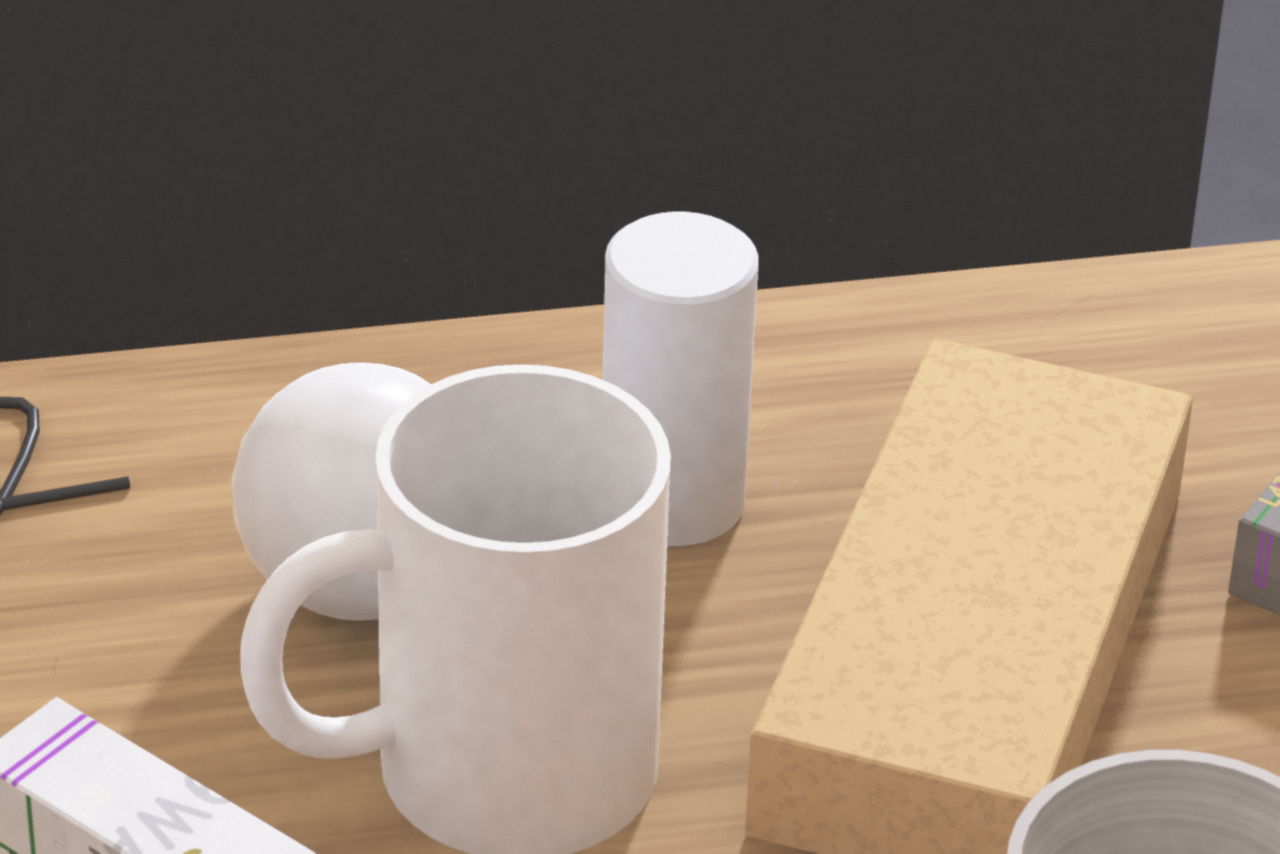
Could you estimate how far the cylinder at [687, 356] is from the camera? 1076 mm.
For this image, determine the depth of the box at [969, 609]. 1047 mm.
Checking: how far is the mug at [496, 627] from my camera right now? 977 mm.
